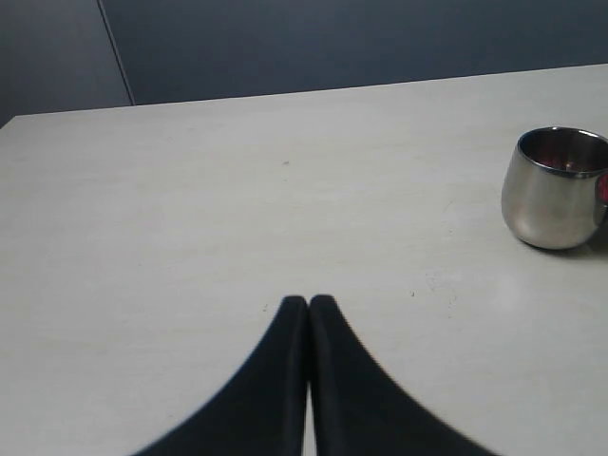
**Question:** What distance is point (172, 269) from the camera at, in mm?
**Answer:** 408mm

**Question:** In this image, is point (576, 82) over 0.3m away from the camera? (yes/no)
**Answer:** yes

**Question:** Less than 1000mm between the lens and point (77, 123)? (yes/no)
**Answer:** yes

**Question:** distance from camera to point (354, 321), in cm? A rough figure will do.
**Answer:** 34cm

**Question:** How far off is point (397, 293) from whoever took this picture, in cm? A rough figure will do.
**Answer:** 36cm

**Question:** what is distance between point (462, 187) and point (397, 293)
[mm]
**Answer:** 166mm

